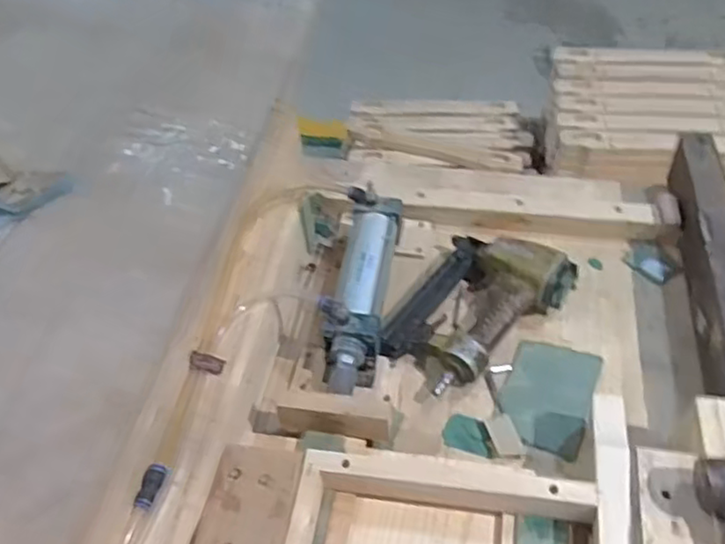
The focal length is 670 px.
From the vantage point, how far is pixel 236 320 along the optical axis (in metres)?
0.726

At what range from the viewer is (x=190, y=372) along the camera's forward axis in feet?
2.202

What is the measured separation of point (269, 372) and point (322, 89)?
2199 millimetres

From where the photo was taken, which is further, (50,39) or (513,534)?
(50,39)

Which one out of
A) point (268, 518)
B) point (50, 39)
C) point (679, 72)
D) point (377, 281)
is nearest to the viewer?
point (268, 518)

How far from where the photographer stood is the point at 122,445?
0.579 meters

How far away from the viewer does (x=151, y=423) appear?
2.009 ft

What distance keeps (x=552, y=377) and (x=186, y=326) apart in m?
0.407

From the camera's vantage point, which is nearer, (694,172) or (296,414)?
(296,414)

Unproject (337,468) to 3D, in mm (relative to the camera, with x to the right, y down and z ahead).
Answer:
(-24, 185, 626)

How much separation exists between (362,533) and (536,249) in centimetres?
38.3

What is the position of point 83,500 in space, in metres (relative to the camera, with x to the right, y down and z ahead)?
(-0.226, 0.185, 0.538)

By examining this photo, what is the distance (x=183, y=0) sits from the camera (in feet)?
3.479

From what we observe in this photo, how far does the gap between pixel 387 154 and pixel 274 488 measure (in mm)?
1334

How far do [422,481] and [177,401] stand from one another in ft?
0.811

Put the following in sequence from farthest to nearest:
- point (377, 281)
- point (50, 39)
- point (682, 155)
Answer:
point (50, 39)
point (682, 155)
point (377, 281)

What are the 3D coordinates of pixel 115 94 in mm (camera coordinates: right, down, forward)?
(-347, -249, 949)

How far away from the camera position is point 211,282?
718mm

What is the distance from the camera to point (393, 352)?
2.543 ft

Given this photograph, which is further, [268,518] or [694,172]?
[694,172]

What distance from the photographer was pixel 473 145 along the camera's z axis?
1.814 meters

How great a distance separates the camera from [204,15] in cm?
104.8

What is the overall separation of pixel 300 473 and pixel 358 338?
165mm
